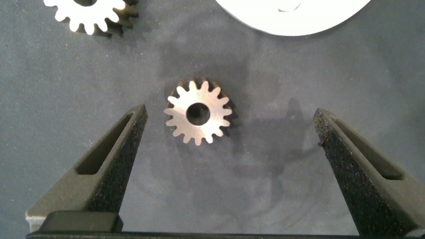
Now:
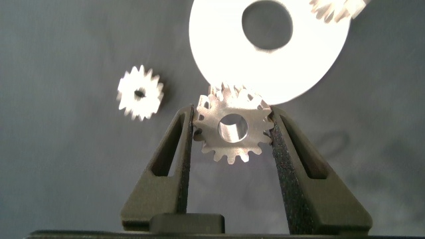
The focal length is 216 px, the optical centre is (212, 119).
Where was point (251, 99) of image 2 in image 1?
moved
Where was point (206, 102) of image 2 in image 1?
moved
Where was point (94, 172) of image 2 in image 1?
[3, 137]
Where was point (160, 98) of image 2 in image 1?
[119, 9]
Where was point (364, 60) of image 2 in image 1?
out of view
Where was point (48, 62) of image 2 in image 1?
out of view
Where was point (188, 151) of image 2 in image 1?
on the gripper
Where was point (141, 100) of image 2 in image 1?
[84, 7]
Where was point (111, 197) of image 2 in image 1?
[36, 175]
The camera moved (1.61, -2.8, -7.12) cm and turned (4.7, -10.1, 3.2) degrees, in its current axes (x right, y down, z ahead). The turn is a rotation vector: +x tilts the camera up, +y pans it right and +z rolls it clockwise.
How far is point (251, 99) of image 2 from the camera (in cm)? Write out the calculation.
Same point in image 1: it moved, so can't triangulate
Depth: about 10.8 cm
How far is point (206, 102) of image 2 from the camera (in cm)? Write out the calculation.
Same point in image 1: it moved, so can't triangulate
Depth: about 10.9 cm
